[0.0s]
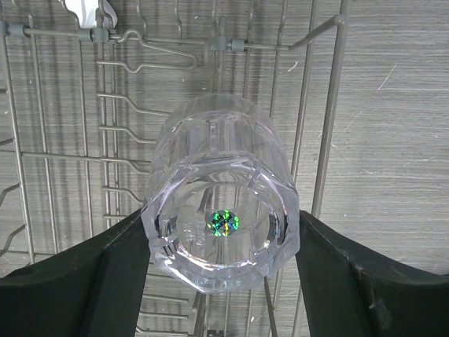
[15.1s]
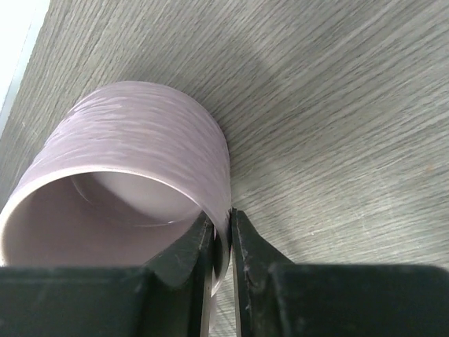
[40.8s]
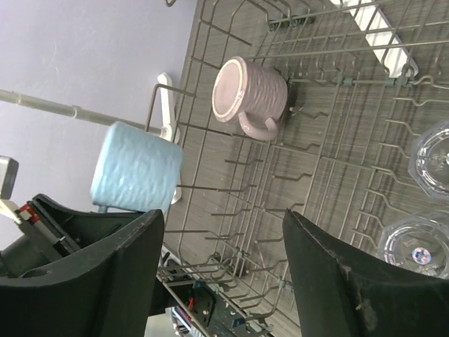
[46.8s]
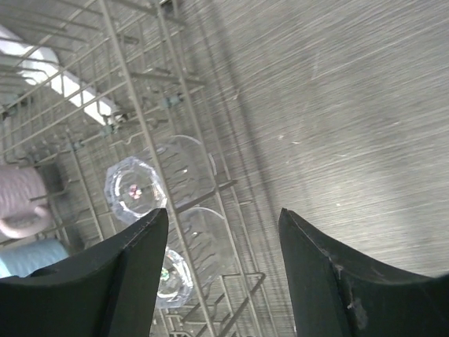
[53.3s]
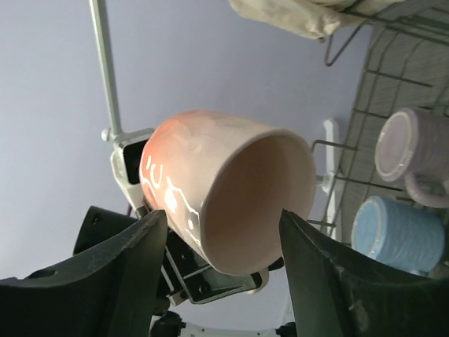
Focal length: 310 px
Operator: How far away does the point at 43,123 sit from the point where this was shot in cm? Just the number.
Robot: 77.8
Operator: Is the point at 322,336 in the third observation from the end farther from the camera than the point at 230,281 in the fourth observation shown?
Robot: no
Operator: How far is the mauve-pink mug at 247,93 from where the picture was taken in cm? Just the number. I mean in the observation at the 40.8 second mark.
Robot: 44.3
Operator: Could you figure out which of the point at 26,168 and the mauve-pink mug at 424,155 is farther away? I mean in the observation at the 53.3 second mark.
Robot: point at 26,168
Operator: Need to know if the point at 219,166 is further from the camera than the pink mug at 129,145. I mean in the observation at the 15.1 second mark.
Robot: yes
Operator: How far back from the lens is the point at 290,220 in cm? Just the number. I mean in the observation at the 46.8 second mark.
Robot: 12.9
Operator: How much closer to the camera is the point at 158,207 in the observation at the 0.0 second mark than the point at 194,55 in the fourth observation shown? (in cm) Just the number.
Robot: 25.7
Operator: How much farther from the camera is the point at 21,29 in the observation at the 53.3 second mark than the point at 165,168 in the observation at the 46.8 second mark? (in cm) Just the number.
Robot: 45.2
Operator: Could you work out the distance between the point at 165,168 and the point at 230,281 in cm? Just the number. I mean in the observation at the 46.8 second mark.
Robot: 20.7
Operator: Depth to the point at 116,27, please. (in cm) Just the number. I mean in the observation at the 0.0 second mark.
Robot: 28.8
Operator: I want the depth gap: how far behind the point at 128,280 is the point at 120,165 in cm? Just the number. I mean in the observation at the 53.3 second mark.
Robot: 18.4
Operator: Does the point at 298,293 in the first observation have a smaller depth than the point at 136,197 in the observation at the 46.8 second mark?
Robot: no
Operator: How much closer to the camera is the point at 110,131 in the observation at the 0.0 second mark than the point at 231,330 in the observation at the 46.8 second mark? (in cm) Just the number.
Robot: 10.1
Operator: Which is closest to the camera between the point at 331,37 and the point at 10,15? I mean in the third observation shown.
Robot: point at 331,37
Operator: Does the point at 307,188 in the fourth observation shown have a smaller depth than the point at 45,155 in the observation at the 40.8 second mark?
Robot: yes
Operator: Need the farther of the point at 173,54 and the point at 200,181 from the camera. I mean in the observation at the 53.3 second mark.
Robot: point at 173,54
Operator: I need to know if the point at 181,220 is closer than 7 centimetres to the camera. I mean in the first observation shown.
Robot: no
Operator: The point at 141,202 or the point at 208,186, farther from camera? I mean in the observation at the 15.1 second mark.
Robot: point at 141,202
